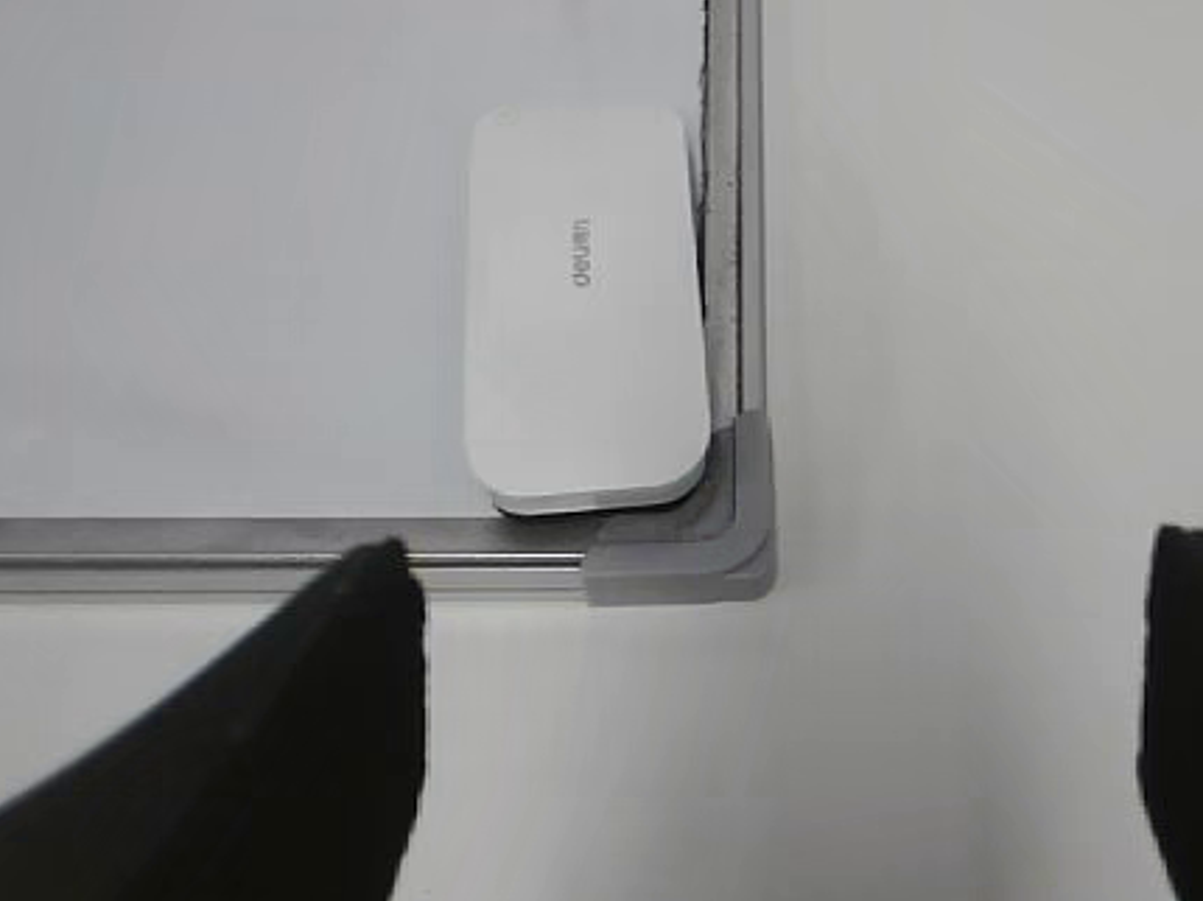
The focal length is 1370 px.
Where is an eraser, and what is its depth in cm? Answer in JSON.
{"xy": [583, 306], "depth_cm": 37.7}
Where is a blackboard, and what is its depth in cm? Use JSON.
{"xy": [734, 1], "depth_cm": 46.1}
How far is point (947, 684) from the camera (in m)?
0.335
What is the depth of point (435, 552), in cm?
33.8
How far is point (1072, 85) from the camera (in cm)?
45.0
